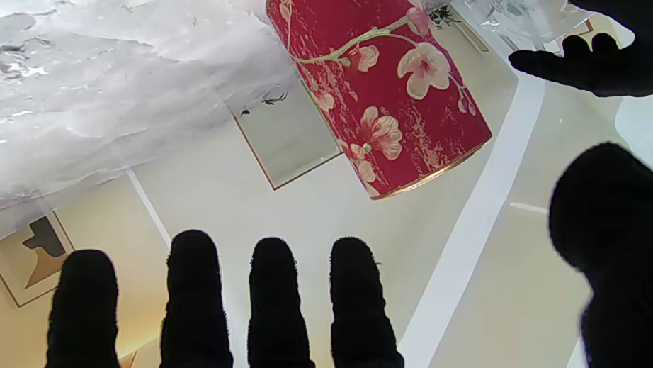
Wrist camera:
Relative to the camera, the surface at (128, 21) sits at a depth of 0.21 m.
In camera coordinates, the surface at (207, 113) has a depth of 0.47 m.
The surface at (342, 196) lies at roughly 0.58 m from the camera.
The surface at (127, 262) has a depth from the camera of 0.52 m.
Between the surface at (520, 232) and the surface at (392, 179), the one lying at greater depth is the surface at (520, 232).
Seen from the camera, the surface at (30, 363) lies at a depth of 0.47 m.
The vector from the surface at (127, 262) to the surface at (520, 232) has a length of 0.58 m.
